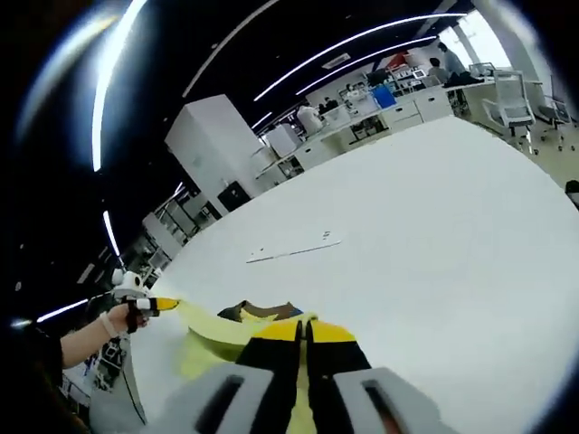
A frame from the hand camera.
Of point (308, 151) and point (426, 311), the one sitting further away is point (308, 151).
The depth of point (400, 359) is 13 cm.
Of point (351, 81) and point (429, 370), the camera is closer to point (429, 370).
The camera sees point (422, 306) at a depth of 16 cm.
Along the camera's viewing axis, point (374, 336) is 17 cm out.
